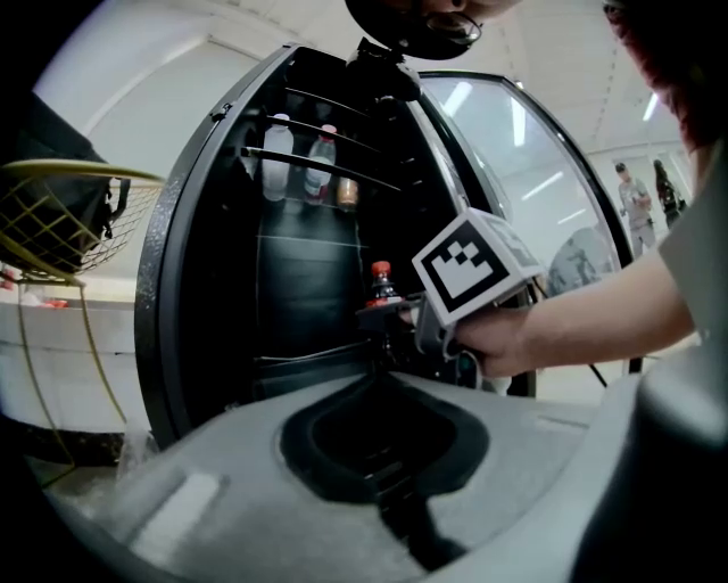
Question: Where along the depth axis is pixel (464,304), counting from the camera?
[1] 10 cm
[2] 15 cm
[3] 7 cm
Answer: 1

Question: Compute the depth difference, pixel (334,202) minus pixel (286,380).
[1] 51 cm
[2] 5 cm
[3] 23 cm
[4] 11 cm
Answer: 3

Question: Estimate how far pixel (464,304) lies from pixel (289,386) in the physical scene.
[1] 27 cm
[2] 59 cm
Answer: 1

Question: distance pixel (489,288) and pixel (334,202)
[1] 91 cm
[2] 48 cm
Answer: 2

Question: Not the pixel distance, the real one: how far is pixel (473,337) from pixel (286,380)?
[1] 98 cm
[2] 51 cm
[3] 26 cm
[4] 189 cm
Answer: 3

